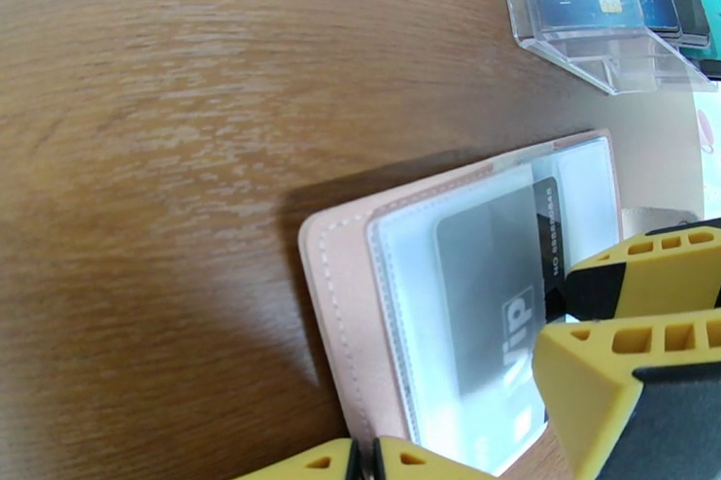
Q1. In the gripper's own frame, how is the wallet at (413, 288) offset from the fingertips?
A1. Right by 0.3 inches, up by 1.4 inches and forward by 0.6 inches

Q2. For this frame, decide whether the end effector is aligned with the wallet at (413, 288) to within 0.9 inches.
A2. No

